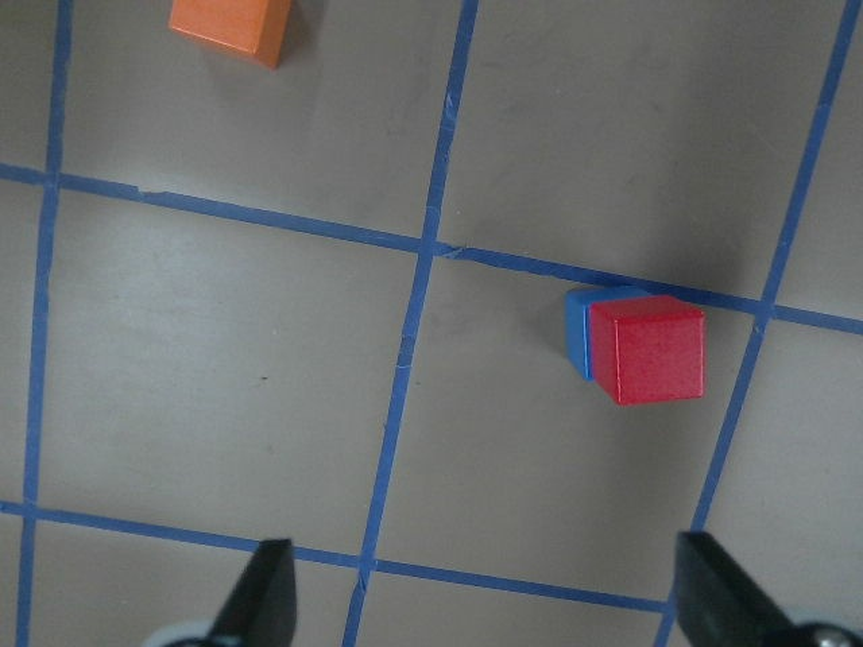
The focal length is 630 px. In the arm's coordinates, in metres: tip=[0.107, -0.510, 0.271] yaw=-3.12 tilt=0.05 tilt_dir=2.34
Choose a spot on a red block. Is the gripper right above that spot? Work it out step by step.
Red block: pixel (649, 337)
Where the gripper would land: (437, 347)
Offset right in the picture ≈ 0.110 m
Offset up in the picture ≈ 0.021 m
Picture right, in the arm's axes = (cos(yaw), sin(yaw)) = (cos(-3.12), sin(-3.12)) = (-1.000, -0.022)
Picture up, in the arm's axes = (-sin(yaw), cos(yaw)) = (0.022, -1.000)
Move = offset right * picture right + offset up * picture up = 0.110 * (-1.000, -0.022) + 0.021 * (0.022, -1.000) = (-0.110, -0.023) m
Goal = tip + move = (0.107, -0.510) + (-0.110, -0.023) = (-0.003, -0.533) m
Length of the move = sqrt((-0.110)^2 + (-0.023)^2) = 0.112 m
Lined up (within 0.02 m)? 0.112 >= 0.02, so no
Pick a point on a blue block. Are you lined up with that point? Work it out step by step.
Blue block: pixel (580, 299)
Where the gripper would land: (437, 347)
Offset right in the picture ≈ 0.092 m
Offset up in the picture ≈ 0.034 m
Picture right, in the arm's axes = (cos(yaw), sin(yaw)) = (cos(-3.12), sin(-3.12)) = (-1.000, -0.022)
Picture up, in the arm's axes = (-sin(yaw), cos(yaw)) = (0.022, -1.000)
Move = offset right * picture right + offset up * picture up = 0.092 * (-1.000, -0.022) + 0.034 * (0.022, -1.000) = (-0.091, -0.036) m
Goal = tip + move = (0.107, -0.510) + (-0.091, -0.036) = (0.016, -0.546) m
Length of the move = sqrt((-0.091)^2 + (-0.036)^2) = 0.098 m
Lined up (within 0.02 m)? 0.098 >= 0.02, so no
